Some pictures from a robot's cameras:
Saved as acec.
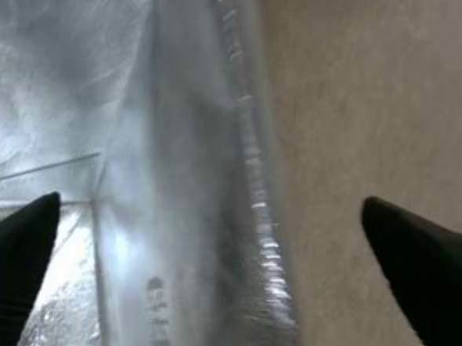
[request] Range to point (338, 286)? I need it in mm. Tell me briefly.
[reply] Estimated at 480mm.
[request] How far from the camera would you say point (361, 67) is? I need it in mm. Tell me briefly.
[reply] About 610mm from the camera.
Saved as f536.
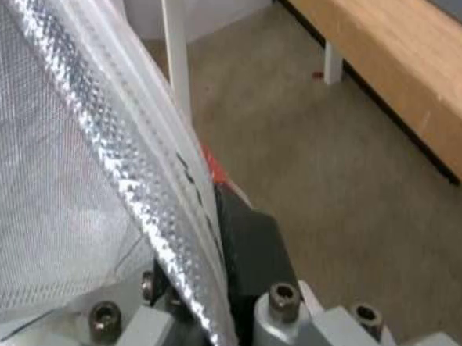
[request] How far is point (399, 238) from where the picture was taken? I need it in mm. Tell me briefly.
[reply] 1017mm, roughly.
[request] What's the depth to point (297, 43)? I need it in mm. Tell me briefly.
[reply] About 1484mm from the camera.
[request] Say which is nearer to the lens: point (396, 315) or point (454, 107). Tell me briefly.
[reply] It looks like point (454, 107) is nearer.
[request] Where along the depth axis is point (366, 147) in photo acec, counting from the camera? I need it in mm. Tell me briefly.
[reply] Estimated at 567mm.
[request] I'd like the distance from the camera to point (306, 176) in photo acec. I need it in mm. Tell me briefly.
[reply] 504mm or so.
